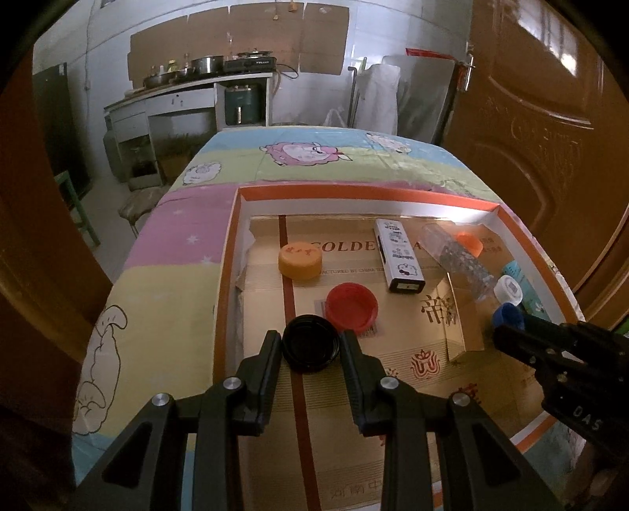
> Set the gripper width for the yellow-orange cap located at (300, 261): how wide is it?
2.9 cm
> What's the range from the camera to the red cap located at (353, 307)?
13.5 cm
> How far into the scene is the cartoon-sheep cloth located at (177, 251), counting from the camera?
17.6 cm
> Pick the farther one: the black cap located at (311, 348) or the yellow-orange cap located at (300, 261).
The yellow-orange cap
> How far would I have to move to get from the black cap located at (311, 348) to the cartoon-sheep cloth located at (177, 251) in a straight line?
13.6 cm
